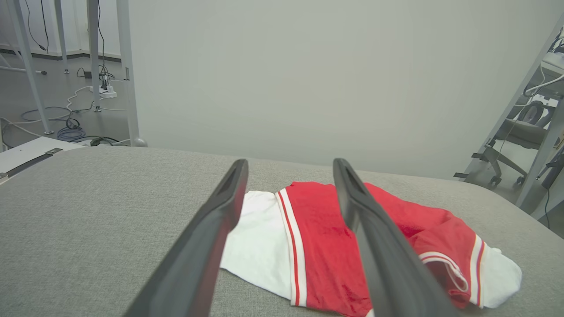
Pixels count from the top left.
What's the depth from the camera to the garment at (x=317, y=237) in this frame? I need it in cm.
About 26.9 cm.
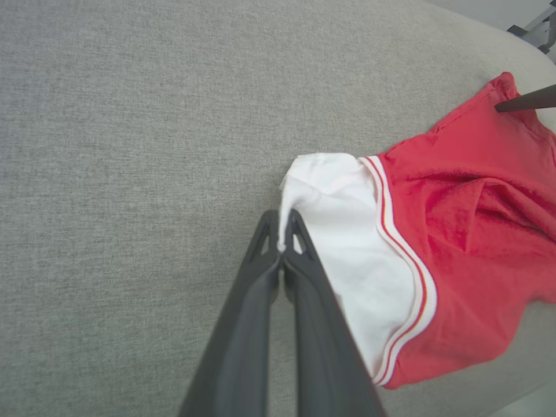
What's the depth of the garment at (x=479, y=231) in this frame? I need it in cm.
About 23.8 cm.
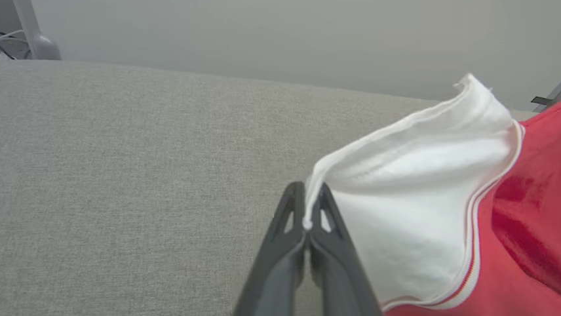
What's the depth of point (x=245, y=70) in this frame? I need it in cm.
About 68.3 cm.
